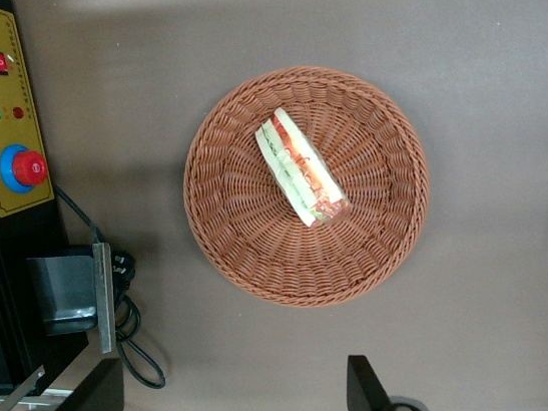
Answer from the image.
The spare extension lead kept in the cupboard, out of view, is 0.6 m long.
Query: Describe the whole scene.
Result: A round brown woven basket sits on a plain grey surface with a wrapped sandwich inside it. At the left edge there is a yellow panel with a red button on a blue base, along with metal parts and a black cable. A dark piece of equipment pokes in at the bottom edge.
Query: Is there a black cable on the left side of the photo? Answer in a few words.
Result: Yes, there is.
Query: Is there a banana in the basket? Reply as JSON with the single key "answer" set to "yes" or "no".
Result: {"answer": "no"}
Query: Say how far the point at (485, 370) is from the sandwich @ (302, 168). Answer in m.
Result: 0.427
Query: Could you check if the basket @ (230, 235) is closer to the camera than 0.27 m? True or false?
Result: false
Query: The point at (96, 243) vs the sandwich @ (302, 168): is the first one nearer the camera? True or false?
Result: false
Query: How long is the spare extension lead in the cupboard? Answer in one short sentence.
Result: The spare extension lead is 0.6 m long.
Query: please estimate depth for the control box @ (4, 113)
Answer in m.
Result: 0.463
